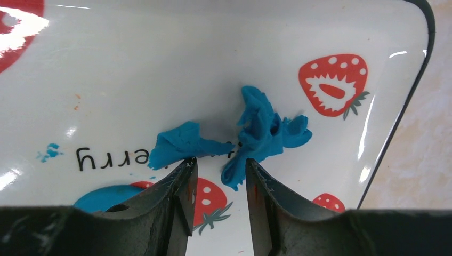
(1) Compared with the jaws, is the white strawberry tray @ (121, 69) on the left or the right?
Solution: Left.
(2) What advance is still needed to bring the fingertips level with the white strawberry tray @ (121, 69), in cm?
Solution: Roughly 1.9 centimeters.
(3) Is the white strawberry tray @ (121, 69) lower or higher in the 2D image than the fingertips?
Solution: Higher.
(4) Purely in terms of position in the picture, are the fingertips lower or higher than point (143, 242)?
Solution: Higher.
